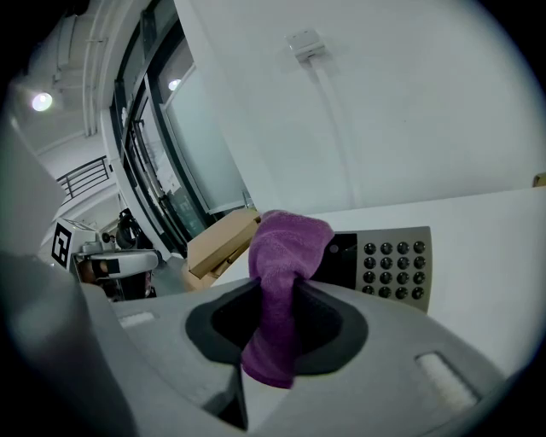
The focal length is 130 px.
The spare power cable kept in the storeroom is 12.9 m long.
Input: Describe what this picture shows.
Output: A gripper holds a purple cloth near a white surface with a grey panel of round black knobs or buttons, with cardboard boxes and tall glass doors in the background.
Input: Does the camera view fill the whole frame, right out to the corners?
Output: No, the corners are dark, as with a wide fisheye lens.
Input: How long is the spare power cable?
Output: 12.9 m
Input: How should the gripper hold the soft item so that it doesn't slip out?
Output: Pinch it firmly between both jaws.
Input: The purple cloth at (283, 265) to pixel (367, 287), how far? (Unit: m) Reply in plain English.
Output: 0.075 m or so.
